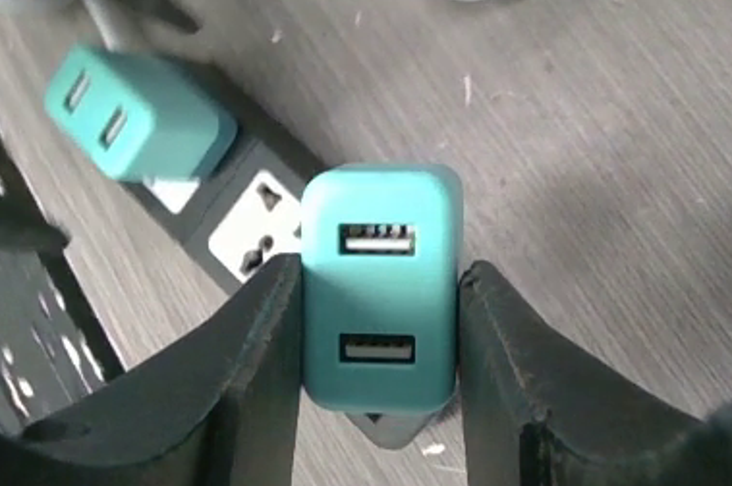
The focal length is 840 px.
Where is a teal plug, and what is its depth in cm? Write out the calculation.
Pixel: (379, 211)
Opposite edges: (382, 166), (382, 413)
Size in pixels = 413 - 166 = 247 px
True size: about 4.0 cm
Depth = focal length * true size / size in pixels = 840 * 4.0 / 247 = 13.6 cm
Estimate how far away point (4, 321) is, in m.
0.35
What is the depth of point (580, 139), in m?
0.27
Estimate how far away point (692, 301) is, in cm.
25.9
